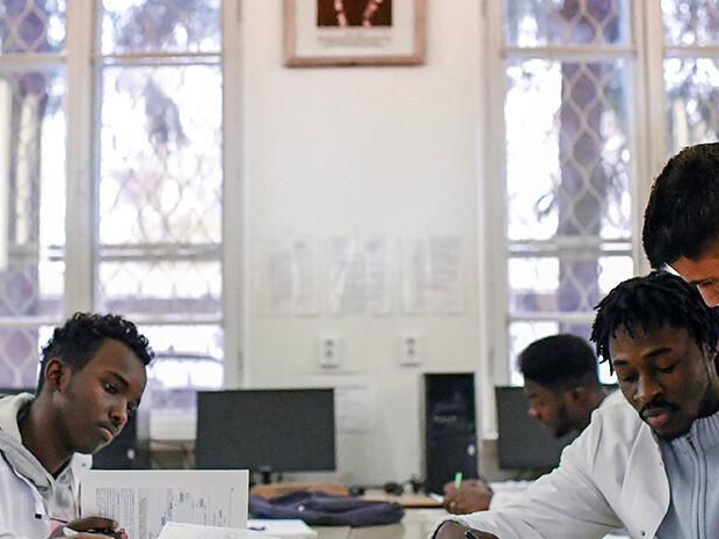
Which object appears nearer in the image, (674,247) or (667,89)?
(674,247)

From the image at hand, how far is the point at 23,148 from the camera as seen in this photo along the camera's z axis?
4.93 meters

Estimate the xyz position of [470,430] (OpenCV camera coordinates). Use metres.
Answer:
(0.39, 0.57, 4.20)

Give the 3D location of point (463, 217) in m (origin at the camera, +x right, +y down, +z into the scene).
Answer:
(0.40, -0.20, 4.49)

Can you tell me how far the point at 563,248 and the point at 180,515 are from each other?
2.89m

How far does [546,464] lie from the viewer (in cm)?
425

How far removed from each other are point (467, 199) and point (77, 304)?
1636 millimetres

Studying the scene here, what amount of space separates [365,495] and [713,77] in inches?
91.2

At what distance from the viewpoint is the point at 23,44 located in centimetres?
499

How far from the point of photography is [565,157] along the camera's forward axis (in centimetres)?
487

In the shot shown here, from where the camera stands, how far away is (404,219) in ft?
14.7

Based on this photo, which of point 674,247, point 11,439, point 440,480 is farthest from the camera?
point 440,480

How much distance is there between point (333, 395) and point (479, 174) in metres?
1.03

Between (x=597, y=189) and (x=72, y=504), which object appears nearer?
(x=72, y=504)

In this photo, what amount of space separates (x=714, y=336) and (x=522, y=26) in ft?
9.06

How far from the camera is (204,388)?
466 cm

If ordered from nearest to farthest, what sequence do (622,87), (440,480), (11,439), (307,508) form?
(11,439), (307,508), (440,480), (622,87)

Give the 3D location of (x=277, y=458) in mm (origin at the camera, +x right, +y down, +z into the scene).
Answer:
(-291, 673, 4209)

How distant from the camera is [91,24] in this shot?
16.1 feet

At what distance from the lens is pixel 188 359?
480cm

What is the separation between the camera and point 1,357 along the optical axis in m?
4.84

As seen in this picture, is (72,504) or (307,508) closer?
(72,504)

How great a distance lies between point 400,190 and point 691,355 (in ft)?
7.43
